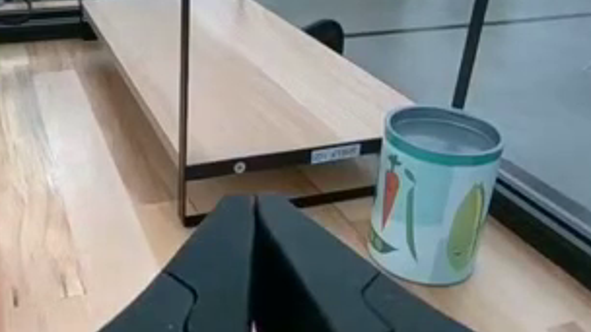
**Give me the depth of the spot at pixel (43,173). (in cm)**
44.2

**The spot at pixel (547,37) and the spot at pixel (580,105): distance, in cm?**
97.3

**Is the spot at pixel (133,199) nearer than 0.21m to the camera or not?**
no

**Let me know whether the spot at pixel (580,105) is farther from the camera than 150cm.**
yes

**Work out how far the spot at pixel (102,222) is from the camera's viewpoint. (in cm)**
39.7

